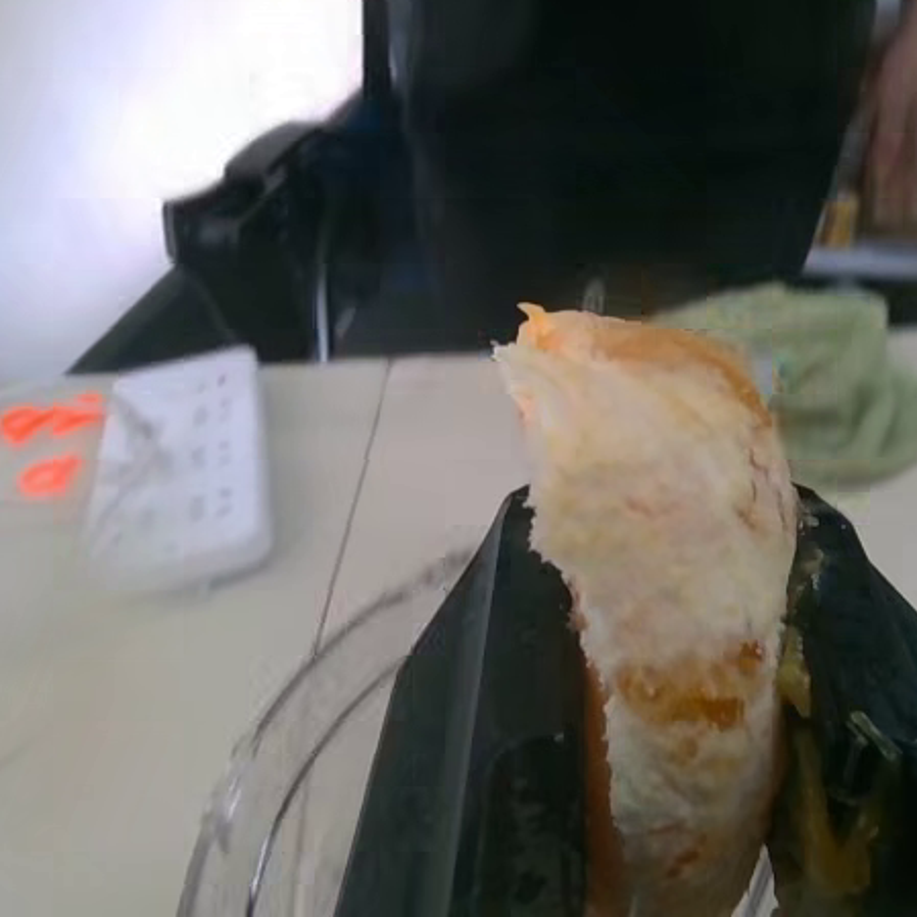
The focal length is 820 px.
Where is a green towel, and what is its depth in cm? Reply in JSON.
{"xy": [858, 417], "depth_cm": 44.9}
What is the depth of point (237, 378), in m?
0.497
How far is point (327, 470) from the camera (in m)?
0.463
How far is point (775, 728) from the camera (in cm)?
6.1
